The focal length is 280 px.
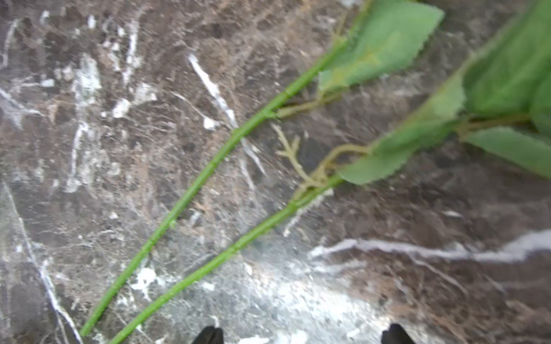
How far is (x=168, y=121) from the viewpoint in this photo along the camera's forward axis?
0.191 meters

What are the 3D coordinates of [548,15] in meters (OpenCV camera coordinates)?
(0.087, -0.046, 0.084)

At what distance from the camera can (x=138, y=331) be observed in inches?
8.06

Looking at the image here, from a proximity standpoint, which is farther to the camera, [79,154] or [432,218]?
[79,154]

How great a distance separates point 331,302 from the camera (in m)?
0.140

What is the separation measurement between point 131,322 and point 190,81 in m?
0.160

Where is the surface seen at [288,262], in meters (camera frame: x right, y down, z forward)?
(0.008, 0.047, 0.152)

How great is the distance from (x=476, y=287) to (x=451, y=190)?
4.0 centimetres

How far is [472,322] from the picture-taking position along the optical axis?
0.367 ft

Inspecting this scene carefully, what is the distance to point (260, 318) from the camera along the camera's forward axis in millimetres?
159

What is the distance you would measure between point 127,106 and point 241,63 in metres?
0.096

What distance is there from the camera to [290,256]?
151 mm

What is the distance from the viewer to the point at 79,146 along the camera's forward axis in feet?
0.764

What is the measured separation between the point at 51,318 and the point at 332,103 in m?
0.290

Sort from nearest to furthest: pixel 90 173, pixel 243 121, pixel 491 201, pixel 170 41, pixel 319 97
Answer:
pixel 491 201 < pixel 319 97 < pixel 243 121 < pixel 170 41 < pixel 90 173

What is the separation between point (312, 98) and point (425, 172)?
0.211ft

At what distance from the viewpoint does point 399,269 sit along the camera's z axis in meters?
0.126

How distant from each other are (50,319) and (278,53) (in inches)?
11.16

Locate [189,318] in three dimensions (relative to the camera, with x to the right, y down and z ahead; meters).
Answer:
(-0.055, 0.089, 0.184)

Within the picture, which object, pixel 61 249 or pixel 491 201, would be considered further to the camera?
pixel 61 249

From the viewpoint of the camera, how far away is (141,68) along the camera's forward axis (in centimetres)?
20.1

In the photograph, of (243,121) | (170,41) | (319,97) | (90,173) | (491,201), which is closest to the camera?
(491,201)

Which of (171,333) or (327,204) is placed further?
(171,333)
